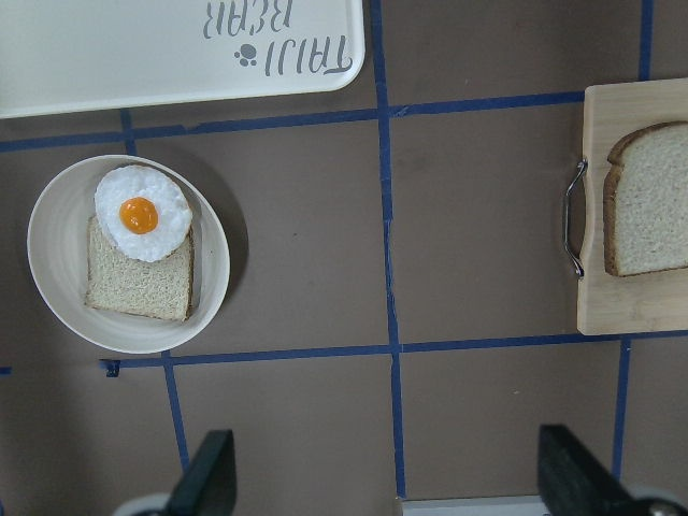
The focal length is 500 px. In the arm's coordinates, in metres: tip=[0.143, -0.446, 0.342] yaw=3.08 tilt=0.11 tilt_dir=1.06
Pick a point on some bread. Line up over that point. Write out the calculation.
Bread: at (646, 182)
Where the gripper would land: (375, 250)
Gap right in the image ≈ 0.247 m
Gap up in the image ≈ 0.065 m
Image right, in the arm's axes = (cos(yaw), sin(yaw)) = (cos(3.08), sin(3.08)) = (-0.998, 0.062)
Image up, in the arm's axes = (-sin(yaw), cos(yaw)) = (-0.062, -0.998)
Move = gap right × image right + gap up × image up = 0.247 × (-0.998, 0.062) + 0.065 × (-0.062, -0.998) = (-0.251, -0.050) m
Target = tip + move = (0.143, -0.446) + (-0.251, -0.050) = (-0.108, -0.496) m
Length of the move = √((-0.251)² + (-0.050)²) = 0.256 m
Already lined up (within 0.02 m)? 0.256 ≥ 0.02, so no
